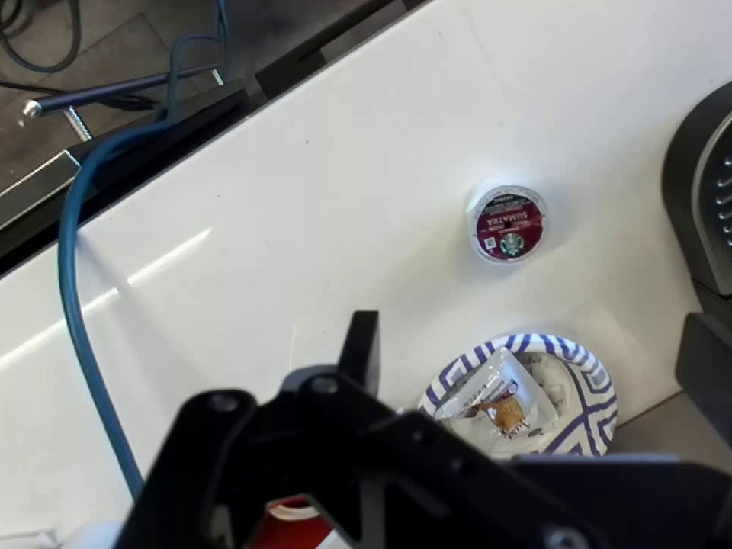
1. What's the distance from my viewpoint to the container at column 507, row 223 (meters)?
0.331
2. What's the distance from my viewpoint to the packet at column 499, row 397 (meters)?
0.387
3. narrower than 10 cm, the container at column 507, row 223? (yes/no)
Yes
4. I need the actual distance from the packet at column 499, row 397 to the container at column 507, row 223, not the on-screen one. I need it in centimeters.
12.8
